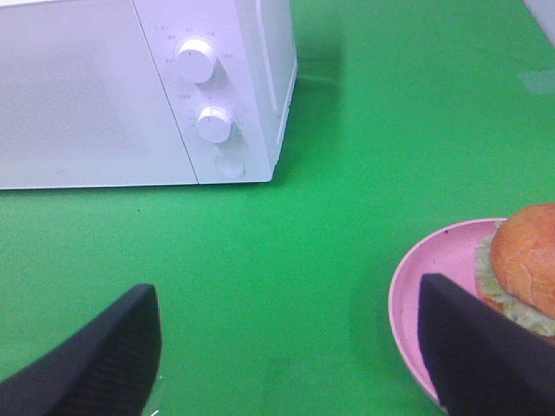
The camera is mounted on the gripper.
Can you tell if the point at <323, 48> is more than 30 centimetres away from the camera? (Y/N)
Y
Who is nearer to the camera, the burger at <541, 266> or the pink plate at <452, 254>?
the burger
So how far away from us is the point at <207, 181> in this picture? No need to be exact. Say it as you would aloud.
fifty-five centimetres
